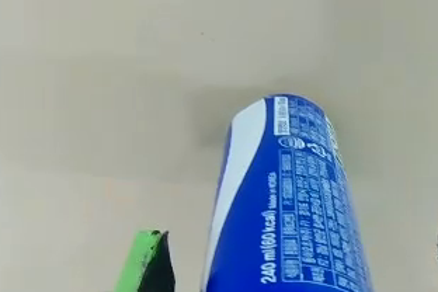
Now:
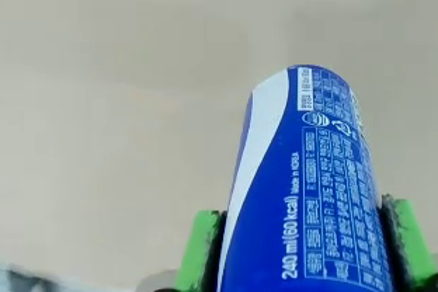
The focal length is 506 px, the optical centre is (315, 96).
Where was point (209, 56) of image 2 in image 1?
[147, 165]
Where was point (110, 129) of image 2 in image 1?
[44, 243]
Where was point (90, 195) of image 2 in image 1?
out of view
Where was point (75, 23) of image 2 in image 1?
out of view
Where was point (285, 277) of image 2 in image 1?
on the gripper
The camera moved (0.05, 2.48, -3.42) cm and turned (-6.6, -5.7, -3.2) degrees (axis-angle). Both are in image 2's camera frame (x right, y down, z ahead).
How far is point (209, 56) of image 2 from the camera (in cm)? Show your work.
Same point in image 1: (147, 165)
Lens distortion: too large to triangulate
Depth by eye ≈ 28.6 cm
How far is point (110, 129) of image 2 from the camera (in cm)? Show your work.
Same point in image 1: (44, 243)
Lens distortion: too large to triangulate
Depth by eye ≈ 31.5 cm
